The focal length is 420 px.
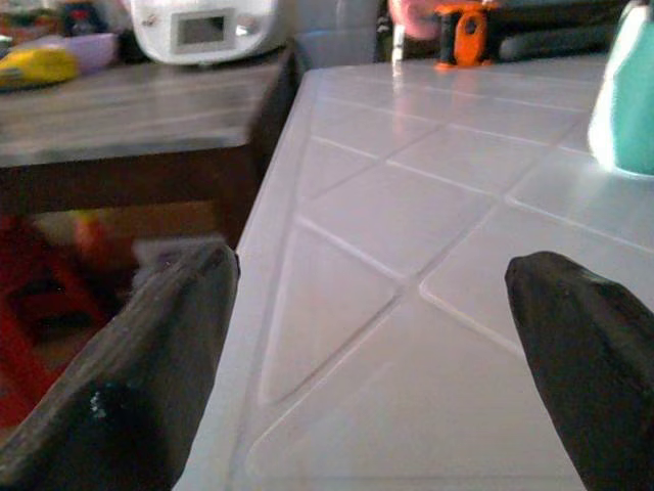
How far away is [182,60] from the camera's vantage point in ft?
2.511

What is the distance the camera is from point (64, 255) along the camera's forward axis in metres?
0.993

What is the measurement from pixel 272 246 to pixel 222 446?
0.123 metres

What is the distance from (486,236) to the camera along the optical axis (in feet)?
0.765

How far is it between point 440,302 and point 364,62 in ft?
3.114

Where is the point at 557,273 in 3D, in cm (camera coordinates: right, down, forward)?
(4.7, 0.8, 8.5)

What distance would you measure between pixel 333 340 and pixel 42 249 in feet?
3.217

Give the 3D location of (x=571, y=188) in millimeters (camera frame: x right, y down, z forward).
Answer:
(161, -32, 274)

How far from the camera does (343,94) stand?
0.554 meters

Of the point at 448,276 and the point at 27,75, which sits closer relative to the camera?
the point at 448,276

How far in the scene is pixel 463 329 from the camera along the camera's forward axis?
0.174 m

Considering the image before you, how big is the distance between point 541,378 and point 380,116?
403mm

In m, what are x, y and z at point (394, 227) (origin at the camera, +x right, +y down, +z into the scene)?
(0.040, -0.006, 0.249)

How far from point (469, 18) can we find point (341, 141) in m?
0.351

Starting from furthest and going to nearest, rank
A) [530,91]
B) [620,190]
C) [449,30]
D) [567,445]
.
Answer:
[449,30] > [530,91] > [620,190] > [567,445]

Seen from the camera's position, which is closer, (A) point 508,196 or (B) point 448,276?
(B) point 448,276

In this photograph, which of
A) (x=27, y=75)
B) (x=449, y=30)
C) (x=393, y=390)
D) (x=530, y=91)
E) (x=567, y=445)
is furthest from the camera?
(x=27, y=75)

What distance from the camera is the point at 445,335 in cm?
17.3

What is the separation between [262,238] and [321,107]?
0.298m

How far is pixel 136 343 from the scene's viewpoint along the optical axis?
0.061 meters

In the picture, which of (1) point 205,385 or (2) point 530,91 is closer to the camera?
(1) point 205,385

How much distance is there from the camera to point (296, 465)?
130mm

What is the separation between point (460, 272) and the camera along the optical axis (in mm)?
207
